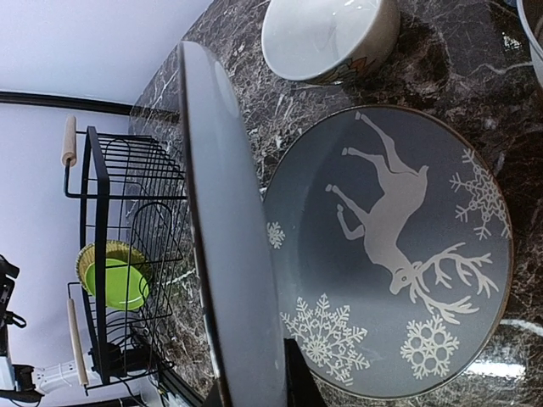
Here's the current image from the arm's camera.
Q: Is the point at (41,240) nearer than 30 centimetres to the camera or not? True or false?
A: False
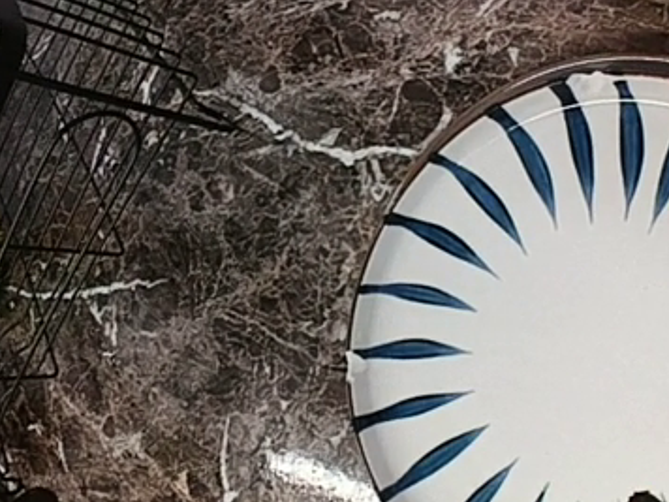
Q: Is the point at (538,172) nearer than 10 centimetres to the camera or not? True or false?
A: False
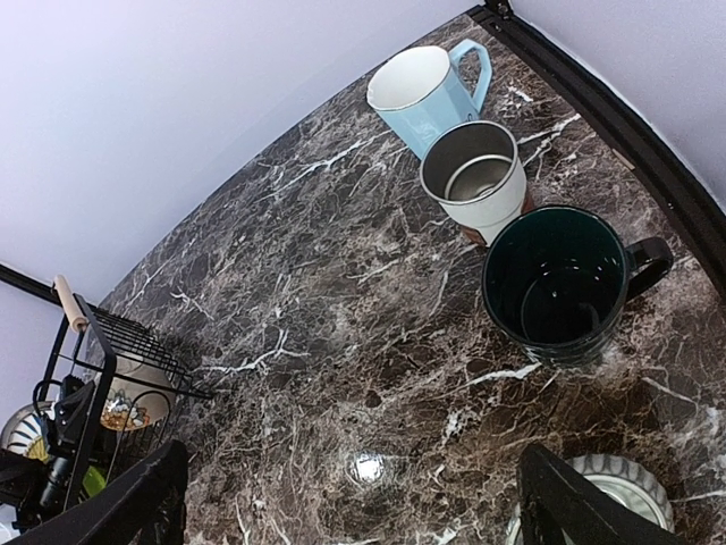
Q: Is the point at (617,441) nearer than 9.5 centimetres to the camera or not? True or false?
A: False
